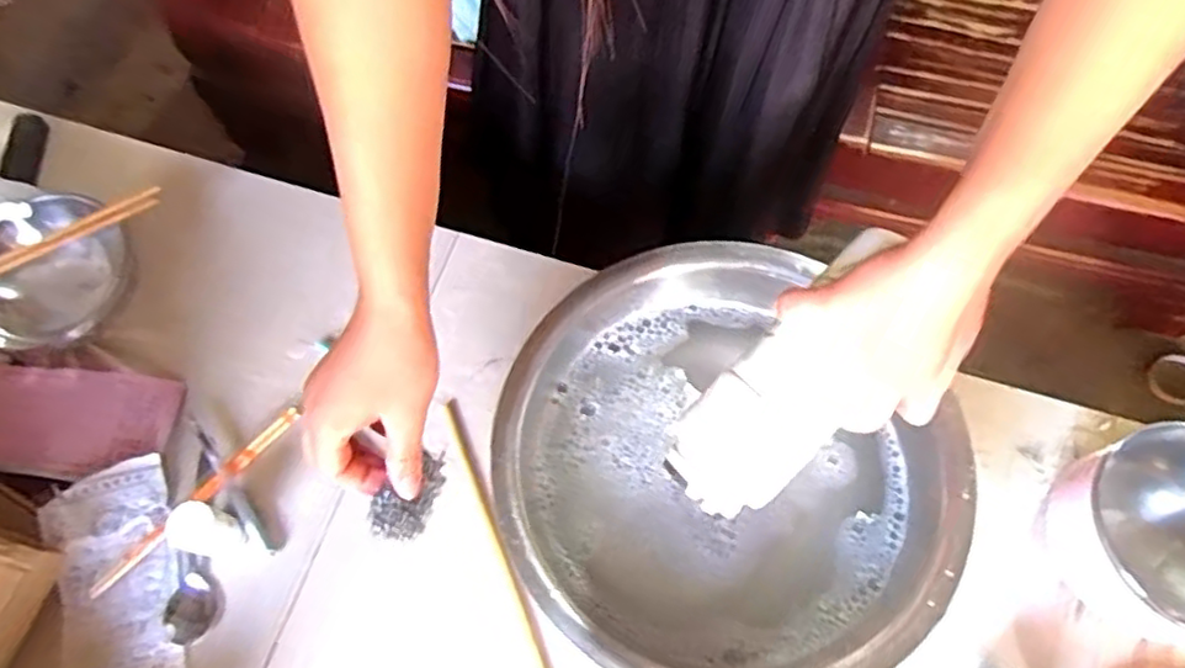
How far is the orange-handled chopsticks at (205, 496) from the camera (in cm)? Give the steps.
Edge pixels: (94, 597), (298, 406)
Real size ≈ 22.3 cm
Size in pixels = √((298 - 94)² + (597 - 406)²) = 279 px
Focal length ≈ 760 px
Distance from the camera = focal length · real size / size in pixels = 760 · 22.3 / 279 = 60.7 cm
